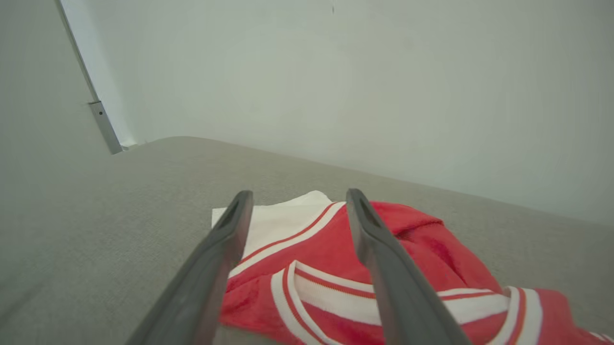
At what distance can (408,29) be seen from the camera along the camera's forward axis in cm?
40.7

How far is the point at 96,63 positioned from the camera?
2.900 ft

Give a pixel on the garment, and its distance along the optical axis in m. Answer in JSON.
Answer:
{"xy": [439, 260], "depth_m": 0.192}

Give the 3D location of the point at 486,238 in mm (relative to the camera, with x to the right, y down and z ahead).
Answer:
(172, 46, 223)

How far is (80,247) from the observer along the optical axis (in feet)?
0.783

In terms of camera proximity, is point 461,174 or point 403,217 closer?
point 403,217

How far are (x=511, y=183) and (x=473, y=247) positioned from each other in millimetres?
317

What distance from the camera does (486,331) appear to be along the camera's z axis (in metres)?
0.148

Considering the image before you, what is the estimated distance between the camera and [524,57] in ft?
1.140

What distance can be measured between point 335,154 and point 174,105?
0.618 meters

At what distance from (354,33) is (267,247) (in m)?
0.452

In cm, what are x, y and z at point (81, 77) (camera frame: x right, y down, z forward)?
(-87.8, -43.6, 86.2)

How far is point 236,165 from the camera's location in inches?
14.97

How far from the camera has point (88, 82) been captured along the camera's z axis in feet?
2.881

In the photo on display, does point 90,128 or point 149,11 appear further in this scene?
point 90,128

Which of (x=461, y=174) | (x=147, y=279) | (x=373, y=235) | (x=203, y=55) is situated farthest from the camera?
(x=203, y=55)

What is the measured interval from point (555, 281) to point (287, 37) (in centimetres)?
59.1

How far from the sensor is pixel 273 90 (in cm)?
59.4
